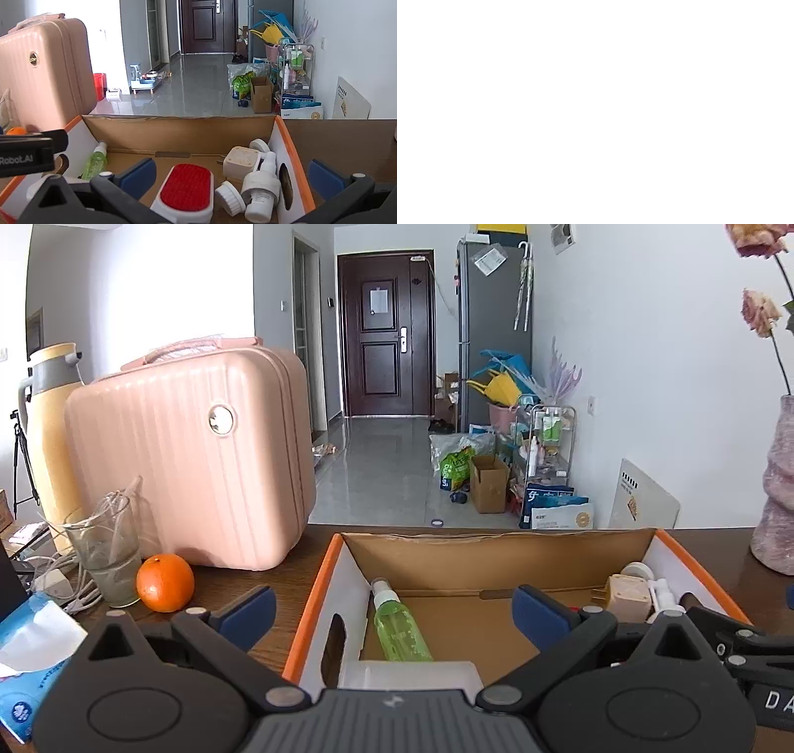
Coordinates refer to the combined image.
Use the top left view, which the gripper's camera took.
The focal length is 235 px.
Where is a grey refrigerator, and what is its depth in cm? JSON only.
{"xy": [272, 3], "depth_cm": 263.7}
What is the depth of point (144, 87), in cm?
272.7
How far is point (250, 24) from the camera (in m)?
2.741
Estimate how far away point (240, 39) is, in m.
4.235
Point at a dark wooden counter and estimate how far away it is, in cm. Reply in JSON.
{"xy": [358, 146], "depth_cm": 37.4}
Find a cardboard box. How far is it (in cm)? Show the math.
Pixel: (262, 95)
Edges: (251, 95), (272, 94)
Size in the image = √((272 − 251)² + (95 − 94)²) = 21 px
Physical size ≈ 18.4 cm
Distance = focal length × physical size ÷ size in the image = 235 × 18.4 ÷ 21 = 205.9 cm
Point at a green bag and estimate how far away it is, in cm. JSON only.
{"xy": [243, 84], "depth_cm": 244.7}
